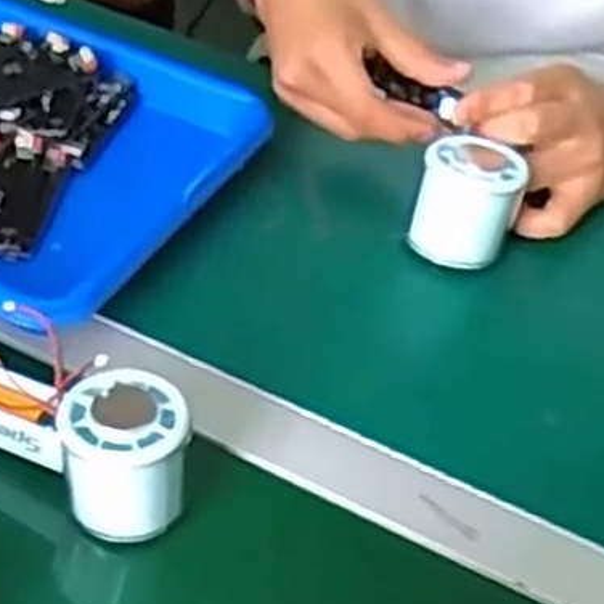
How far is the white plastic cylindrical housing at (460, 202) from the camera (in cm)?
68.8
